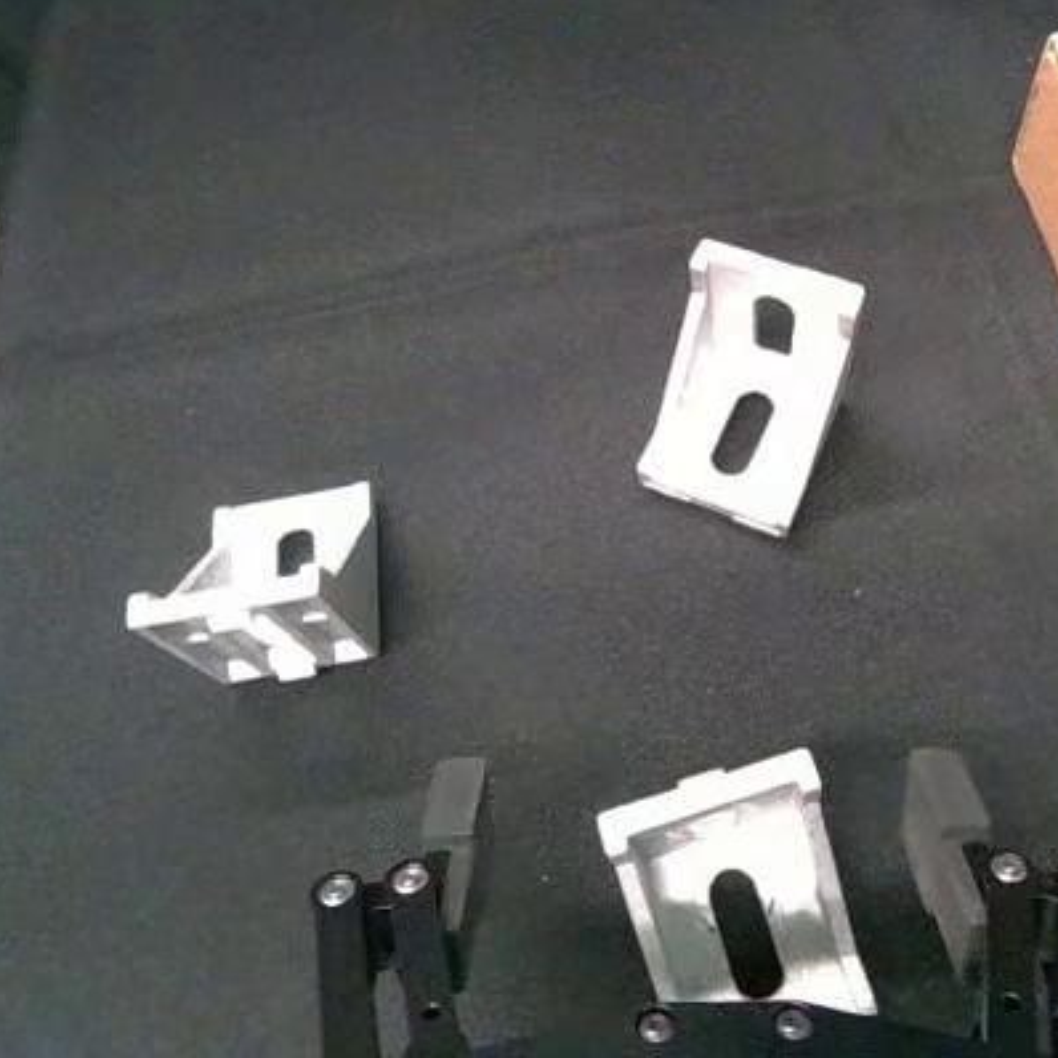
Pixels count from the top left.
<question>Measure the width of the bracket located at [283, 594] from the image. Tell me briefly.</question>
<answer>Around 4.9 centimeters across.</answer>
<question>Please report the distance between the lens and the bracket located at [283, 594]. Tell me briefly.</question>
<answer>Roughly 18.8 centimeters.</answer>
